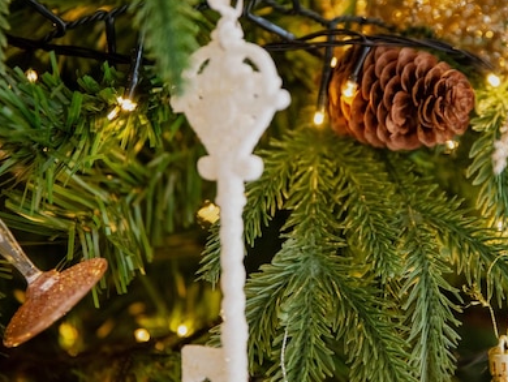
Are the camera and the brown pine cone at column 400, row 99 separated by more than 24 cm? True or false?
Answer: True.
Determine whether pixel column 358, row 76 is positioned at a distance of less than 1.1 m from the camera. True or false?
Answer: True.
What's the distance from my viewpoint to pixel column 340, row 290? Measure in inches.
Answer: 15.5 in.
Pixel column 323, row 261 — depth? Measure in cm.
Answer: 39.6 cm.
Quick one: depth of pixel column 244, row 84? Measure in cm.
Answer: 34.6 cm.
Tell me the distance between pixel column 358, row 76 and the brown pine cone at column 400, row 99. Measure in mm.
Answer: 21 mm.
